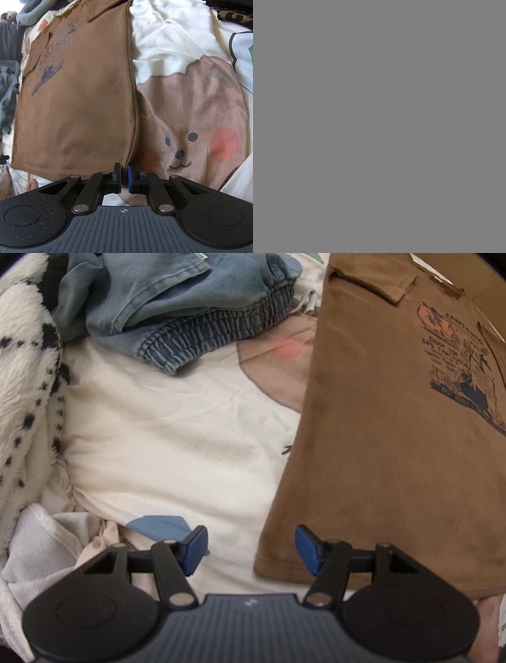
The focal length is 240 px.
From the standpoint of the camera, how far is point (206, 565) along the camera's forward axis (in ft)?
0.580

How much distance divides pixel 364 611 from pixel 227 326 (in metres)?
0.240

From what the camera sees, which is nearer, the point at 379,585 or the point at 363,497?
the point at 379,585

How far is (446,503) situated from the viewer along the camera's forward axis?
185 millimetres

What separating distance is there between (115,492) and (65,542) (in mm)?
68

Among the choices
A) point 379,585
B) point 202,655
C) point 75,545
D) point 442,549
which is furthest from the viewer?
point 442,549

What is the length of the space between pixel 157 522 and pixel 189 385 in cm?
12.6

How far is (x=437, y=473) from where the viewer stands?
190 millimetres

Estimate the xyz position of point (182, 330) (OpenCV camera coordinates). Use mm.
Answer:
(-65, -140, 187)

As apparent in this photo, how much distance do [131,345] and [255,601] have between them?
0.772 ft

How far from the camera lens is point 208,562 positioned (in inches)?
6.95

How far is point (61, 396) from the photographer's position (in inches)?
6.98

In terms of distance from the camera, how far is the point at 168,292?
14.9cm

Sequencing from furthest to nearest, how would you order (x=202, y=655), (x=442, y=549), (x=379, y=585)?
1. (x=442, y=549)
2. (x=379, y=585)
3. (x=202, y=655)

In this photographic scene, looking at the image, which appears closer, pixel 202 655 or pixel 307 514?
pixel 202 655

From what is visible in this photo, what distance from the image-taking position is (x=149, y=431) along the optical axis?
192 mm

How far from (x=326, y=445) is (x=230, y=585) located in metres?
0.144

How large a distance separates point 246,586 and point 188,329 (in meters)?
0.242

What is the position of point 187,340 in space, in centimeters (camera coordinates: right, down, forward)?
(-6.0, -13.1, 19.2)

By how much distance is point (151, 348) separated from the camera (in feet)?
0.600

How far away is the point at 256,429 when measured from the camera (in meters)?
0.196

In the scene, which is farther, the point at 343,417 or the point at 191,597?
the point at 343,417

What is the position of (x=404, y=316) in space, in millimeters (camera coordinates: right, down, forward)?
(225, -233, 221)
